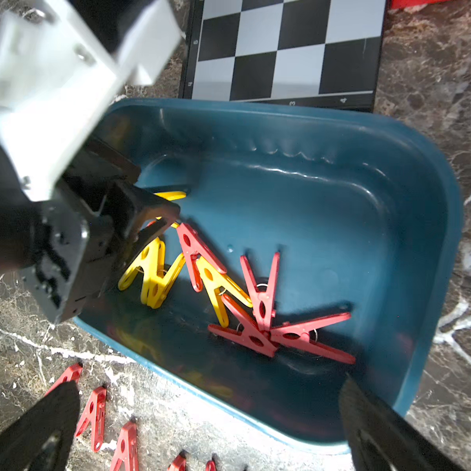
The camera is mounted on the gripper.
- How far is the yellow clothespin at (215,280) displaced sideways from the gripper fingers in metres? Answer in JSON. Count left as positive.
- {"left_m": -0.005}
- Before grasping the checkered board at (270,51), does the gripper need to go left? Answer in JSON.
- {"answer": false}
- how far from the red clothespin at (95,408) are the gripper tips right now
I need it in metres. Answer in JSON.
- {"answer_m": 0.224}
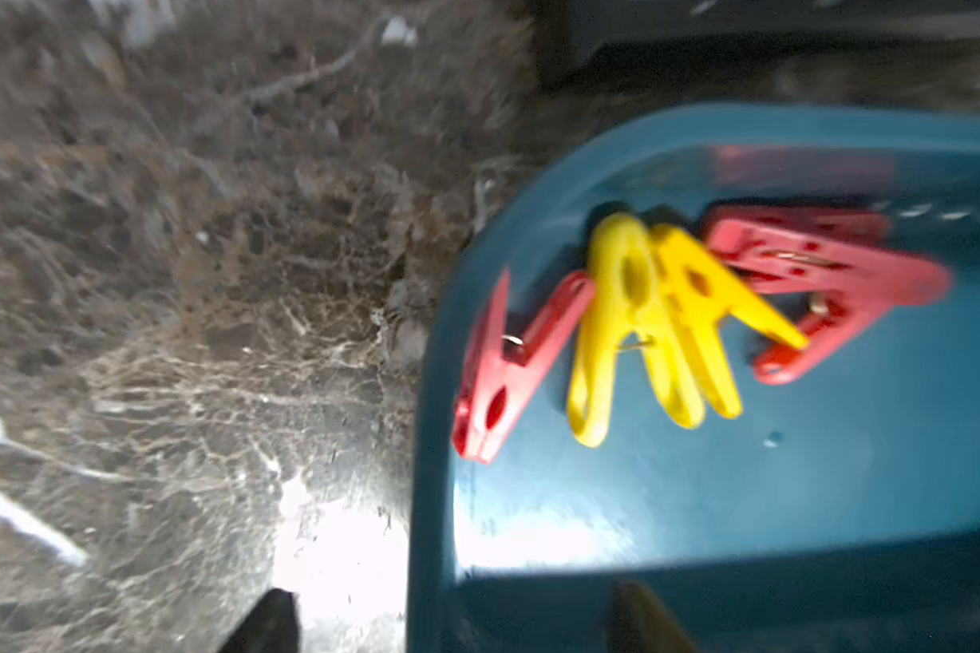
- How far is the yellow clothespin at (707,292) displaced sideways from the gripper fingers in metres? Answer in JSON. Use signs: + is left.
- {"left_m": -0.071}
